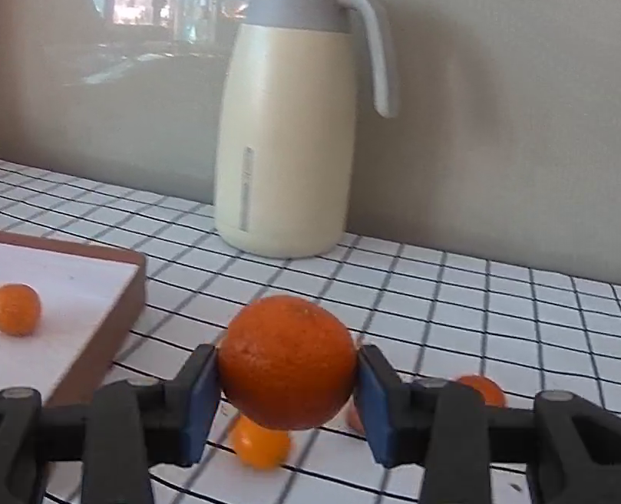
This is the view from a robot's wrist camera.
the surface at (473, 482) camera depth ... 67 millimetres
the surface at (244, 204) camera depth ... 538 millimetres
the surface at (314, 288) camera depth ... 506 millimetres
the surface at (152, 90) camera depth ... 696 millimetres
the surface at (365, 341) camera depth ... 434 millimetres
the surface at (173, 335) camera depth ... 414 millimetres
